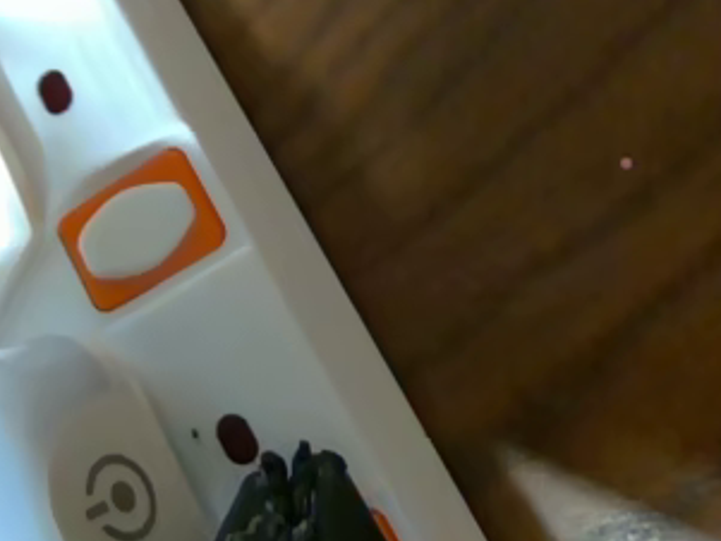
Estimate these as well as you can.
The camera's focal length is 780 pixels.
Please give distance of the socket @ 255,185 from the point at 231,264. I need it in inches.
About 0.5 inches apart.
Please give distance of the point at 532,511 from the point at 70,518. I need it in inches.
About 2.5 inches apart.
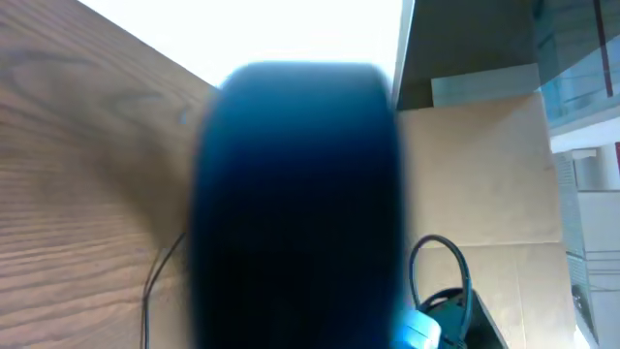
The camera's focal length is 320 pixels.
Please give distance of the point at 104,18 from the cardboard box @ 485,166. I need it in inches.
About 35.6 inches apart.
Please give distance of the point at 55,196 from the point at 168,109. I need it in inches.
About 8.7 inches apart.
